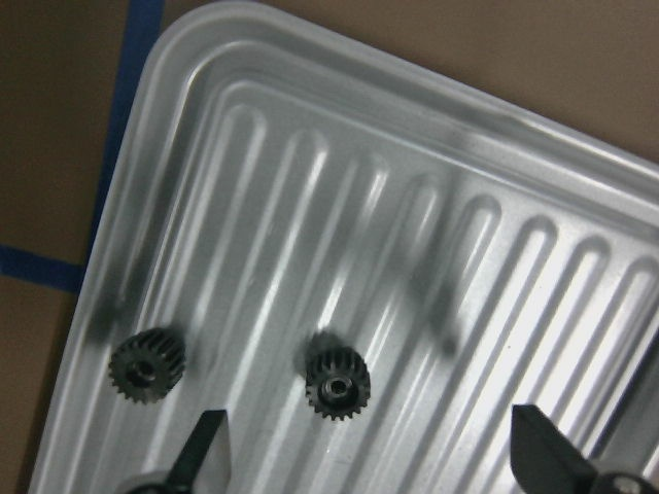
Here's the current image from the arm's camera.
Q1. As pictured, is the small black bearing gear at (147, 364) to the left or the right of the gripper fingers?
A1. left

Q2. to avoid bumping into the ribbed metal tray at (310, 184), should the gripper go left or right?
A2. right

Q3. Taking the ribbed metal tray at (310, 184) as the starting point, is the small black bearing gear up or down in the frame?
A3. down

